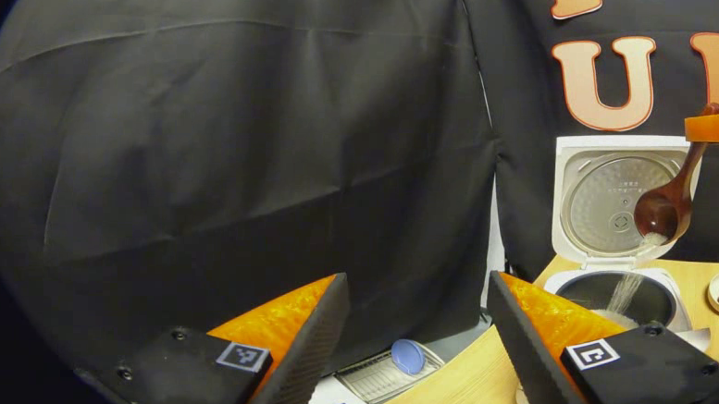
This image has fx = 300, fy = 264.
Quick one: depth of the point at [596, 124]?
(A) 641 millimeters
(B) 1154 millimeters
A
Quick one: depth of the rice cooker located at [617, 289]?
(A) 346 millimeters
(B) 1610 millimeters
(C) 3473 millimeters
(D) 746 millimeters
A
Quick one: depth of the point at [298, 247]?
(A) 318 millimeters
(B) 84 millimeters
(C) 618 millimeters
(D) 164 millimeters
C
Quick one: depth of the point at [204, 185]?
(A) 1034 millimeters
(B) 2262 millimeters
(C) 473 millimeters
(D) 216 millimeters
C
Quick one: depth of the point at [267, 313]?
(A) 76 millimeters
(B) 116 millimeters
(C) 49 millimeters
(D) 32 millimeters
B
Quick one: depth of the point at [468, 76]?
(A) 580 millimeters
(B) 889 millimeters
B
